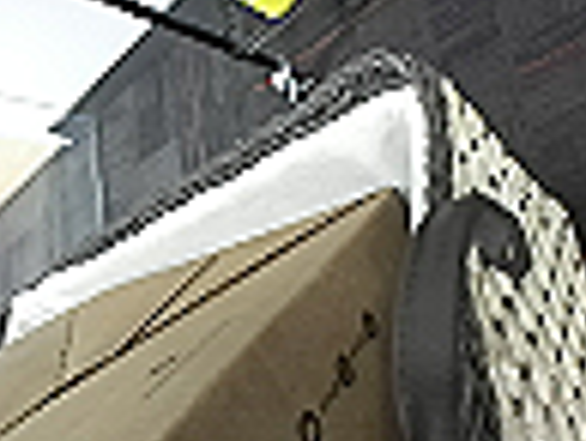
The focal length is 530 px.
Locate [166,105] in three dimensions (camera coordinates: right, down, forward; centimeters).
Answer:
(-38.5, -35.4, 170.8)

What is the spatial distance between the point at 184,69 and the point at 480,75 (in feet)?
3.295

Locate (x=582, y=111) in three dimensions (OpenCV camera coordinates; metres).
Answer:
(0.451, -0.170, 0.777)

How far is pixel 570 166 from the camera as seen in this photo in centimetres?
78.3

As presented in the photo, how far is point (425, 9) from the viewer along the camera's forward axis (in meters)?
1.016

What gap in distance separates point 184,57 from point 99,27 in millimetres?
249

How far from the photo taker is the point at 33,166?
2464 millimetres

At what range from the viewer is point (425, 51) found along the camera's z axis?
3.281ft

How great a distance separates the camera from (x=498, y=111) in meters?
0.881

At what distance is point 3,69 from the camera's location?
175.6 cm

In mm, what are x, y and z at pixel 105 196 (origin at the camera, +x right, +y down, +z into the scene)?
(-648, -83, 1953)

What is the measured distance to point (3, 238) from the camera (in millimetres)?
2701

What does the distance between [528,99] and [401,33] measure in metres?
0.323

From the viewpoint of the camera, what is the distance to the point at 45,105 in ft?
6.389

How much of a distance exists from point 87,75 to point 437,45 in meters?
1.267

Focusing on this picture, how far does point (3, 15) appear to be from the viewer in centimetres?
155.8

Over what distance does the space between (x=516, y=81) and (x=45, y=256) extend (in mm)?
2009
